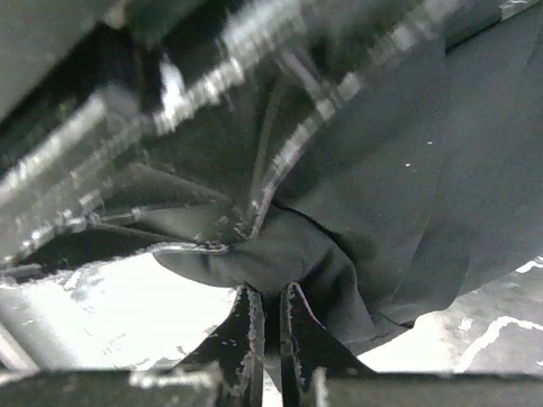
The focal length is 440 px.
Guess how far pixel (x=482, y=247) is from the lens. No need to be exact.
15 cm
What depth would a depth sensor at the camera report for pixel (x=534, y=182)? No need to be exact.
15 cm
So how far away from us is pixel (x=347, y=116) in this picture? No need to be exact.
13 cm
